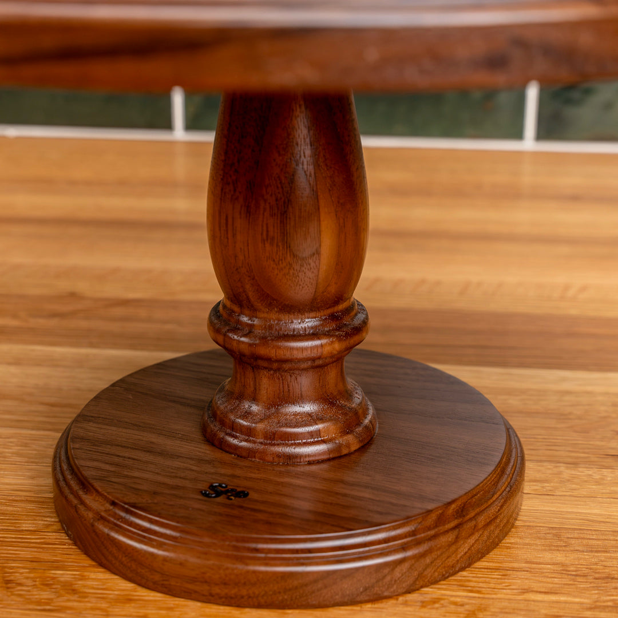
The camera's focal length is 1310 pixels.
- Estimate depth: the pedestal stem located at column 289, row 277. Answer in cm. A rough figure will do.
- ~48 cm
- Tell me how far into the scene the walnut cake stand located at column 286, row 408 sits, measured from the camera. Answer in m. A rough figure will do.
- ~0.51 m
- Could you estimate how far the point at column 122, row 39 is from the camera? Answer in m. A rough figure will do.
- ~0.34 m
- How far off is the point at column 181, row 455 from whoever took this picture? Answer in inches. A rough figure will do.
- ~20 in
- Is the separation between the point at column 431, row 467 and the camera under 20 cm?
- no
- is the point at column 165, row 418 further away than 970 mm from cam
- no
